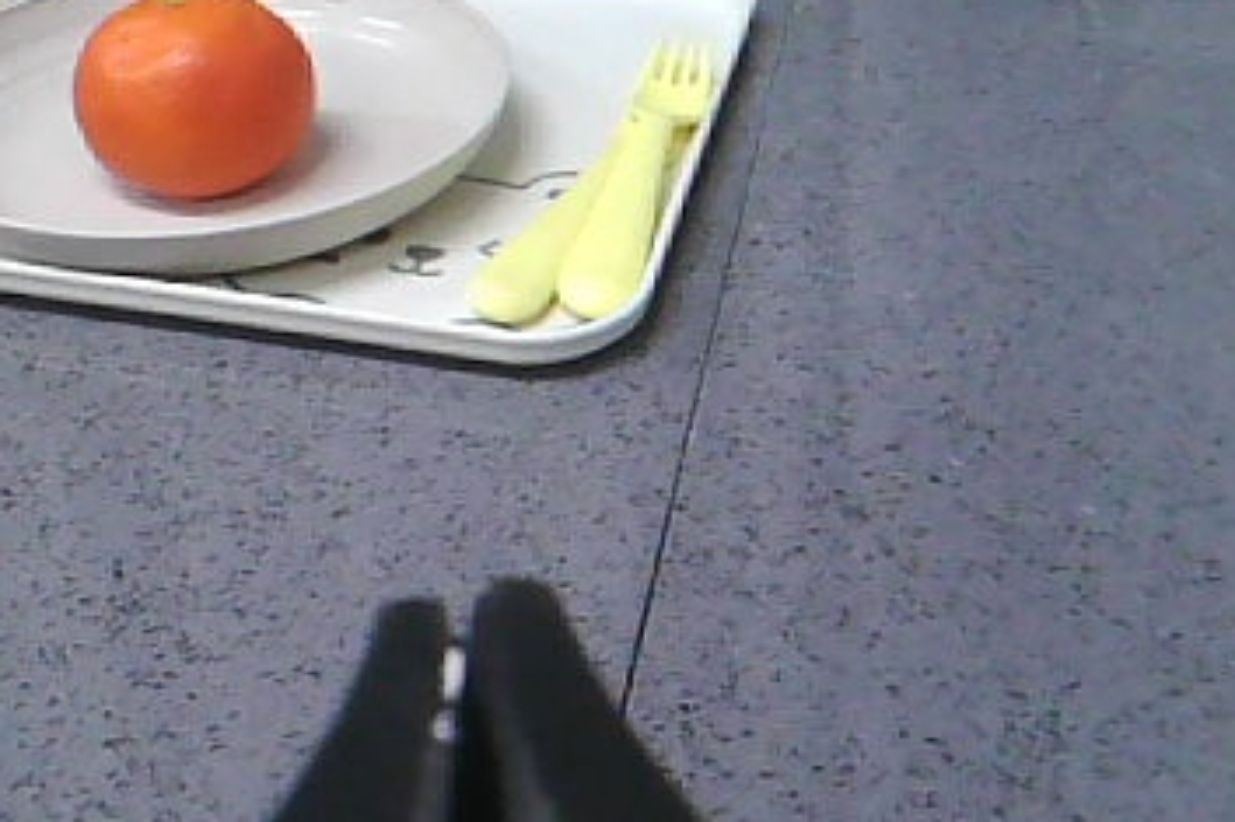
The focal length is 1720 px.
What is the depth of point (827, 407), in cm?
43.8
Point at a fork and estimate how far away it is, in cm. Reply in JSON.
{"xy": [600, 271], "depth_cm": 47.5}
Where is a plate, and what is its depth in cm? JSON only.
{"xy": [414, 71], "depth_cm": 60.7}
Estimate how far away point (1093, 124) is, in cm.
56.7
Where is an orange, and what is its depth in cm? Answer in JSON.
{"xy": [197, 82], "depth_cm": 49.5}
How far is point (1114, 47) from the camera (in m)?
0.617
